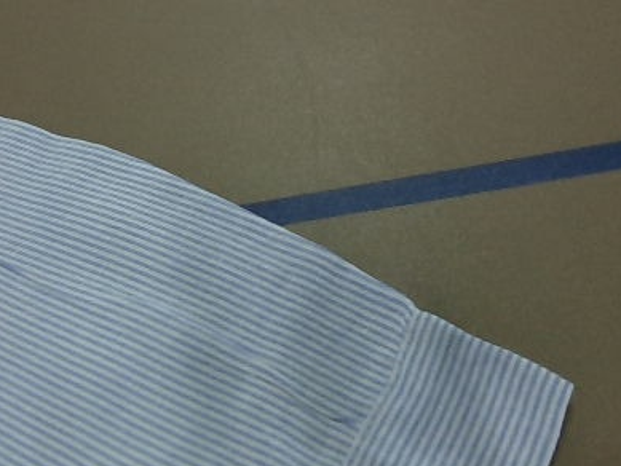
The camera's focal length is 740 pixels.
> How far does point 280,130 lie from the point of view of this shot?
Seen from the camera, point 280,130 lies at a depth of 25.0 centimeters.
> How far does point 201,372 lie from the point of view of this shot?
Seen from the camera, point 201,372 lies at a depth of 20.7 centimeters.
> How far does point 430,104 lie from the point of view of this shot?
Seen from the camera, point 430,104 lies at a depth of 24.8 centimeters.
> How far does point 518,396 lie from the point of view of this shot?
Seen from the camera, point 518,396 lies at a depth of 19.3 centimeters.
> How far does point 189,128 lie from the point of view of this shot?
Seen from the camera, point 189,128 lies at a depth of 25.4 centimeters.
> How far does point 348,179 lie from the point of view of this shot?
Seen from the camera, point 348,179 lies at a depth of 23.6 centimeters.
